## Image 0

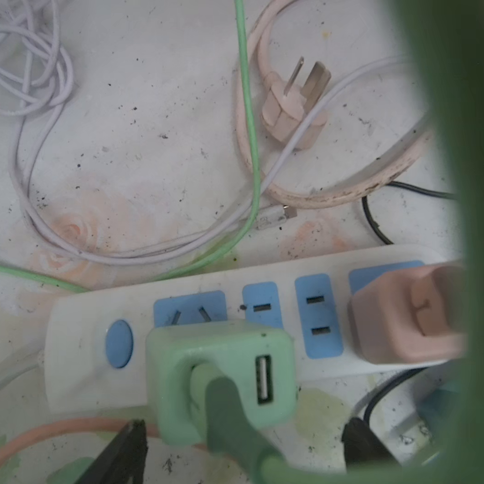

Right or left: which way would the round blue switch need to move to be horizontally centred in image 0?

right

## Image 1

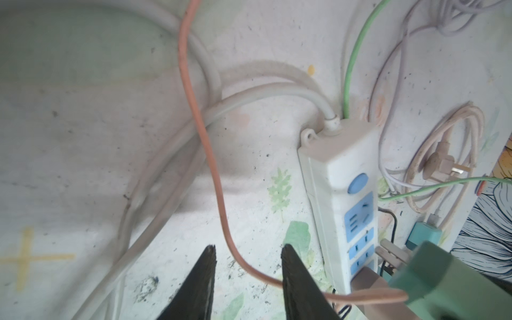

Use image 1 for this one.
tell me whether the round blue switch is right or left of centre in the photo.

right

